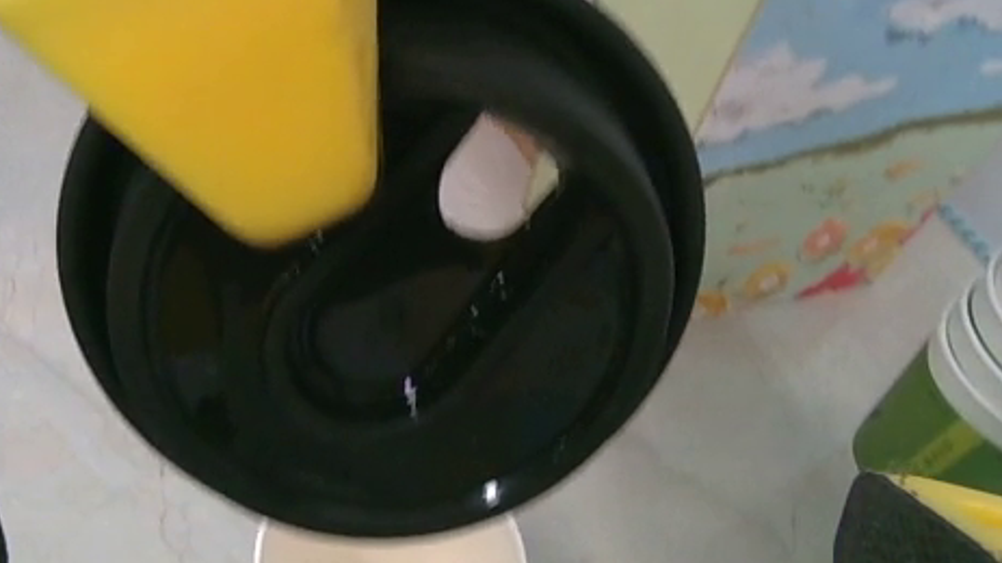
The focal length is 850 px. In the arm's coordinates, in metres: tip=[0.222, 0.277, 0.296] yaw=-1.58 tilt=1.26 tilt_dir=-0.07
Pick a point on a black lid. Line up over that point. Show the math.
Black lid: at (377, 312)
Going straight down, the gripper lands: below the image
Error right in the image ≈ -0.006 m
Error up in the image ≈ 0.023 m
Image right, in the arm's axes = (cos(yaw), sin(yaw)) = (cos(-1.58), sin(-1.58)) = (-0.009, -1.000)
Image up, in the arm's axes = (-sin(yaw), cos(yaw)) = (1.000, -0.009)
Move = error right * image right + error up * image up = -0.006 * (-0.009, -1.000) + 0.023 * (1.000, -0.009) = (0.023, 0.006) m
New position = tip + move = (0.222, 0.277) + (0.023, 0.006) = (0.245, 0.283) m
Distance to move = sqrt(0.023^2 + 0.006^2) = 0.024 m
Lined up already (within 0.02 m)? 0.024 >= 0.02, so no
